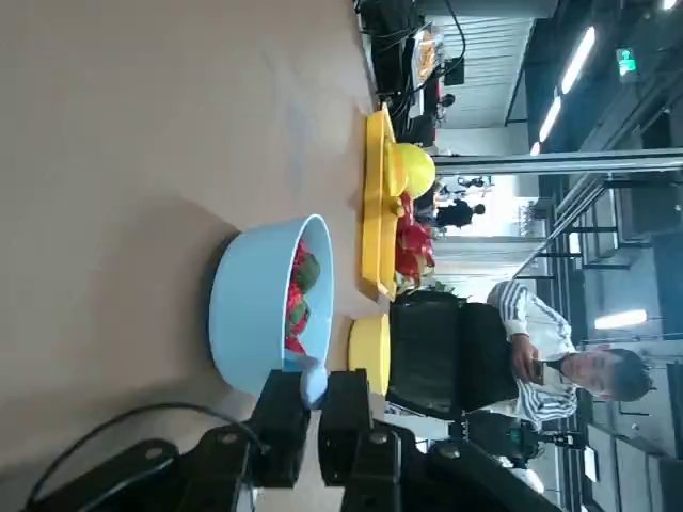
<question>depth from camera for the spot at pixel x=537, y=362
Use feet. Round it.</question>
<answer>5ft</answer>
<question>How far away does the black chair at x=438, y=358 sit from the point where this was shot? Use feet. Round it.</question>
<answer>5ft</answer>
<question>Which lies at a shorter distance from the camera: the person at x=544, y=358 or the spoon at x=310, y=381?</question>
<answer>The spoon</answer>
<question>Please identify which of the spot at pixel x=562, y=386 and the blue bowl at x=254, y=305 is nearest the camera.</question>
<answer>The blue bowl at x=254, y=305</answer>
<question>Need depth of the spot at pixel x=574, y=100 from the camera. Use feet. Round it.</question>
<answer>19ft</answer>
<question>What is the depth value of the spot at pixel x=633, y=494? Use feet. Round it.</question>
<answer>18ft</answer>
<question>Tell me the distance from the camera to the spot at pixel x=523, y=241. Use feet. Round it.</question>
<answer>22ft</answer>
